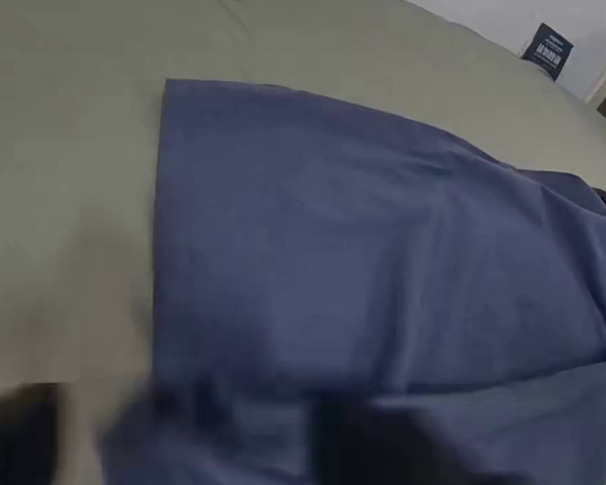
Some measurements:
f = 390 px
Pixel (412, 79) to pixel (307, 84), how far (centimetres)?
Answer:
The distance is about 18.7 centimeters.
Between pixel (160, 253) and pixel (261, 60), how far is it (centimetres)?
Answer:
About 24.9 centimeters.
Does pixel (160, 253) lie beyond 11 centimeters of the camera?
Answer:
yes
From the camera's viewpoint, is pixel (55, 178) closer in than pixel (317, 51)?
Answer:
yes
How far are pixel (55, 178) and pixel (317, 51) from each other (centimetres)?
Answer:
approx 33.1 centimeters
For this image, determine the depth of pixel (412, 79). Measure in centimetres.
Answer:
It's about 47.1 centimeters away.
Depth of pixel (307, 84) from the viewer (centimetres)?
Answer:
About 36.1 centimeters.
